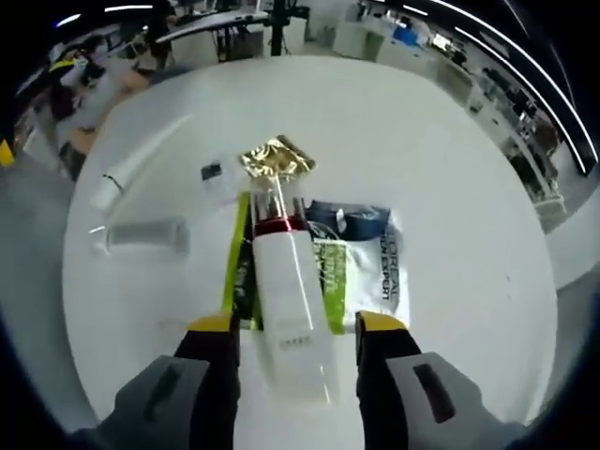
Relative to the camera, is the spot at pixel x=288, y=347 farther off than the spot at pixel x=331, y=92?
Options: Yes | No
No
Depth estimate for the spot at pixel x=427, y=188, please.
Options: 0.15 metres | 0.22 metres
0.22 metres
In this image, is the spot at pixel x=267, y=362 over 0.3 metres away from the camera?
Options: No | Yes
No
How far from the camera would you say the spot at pixel x=187, y=188 is?
Options: 0.18 metres | 0.79 metres | 0.09 metres | 0.38 metres
0.18 metres
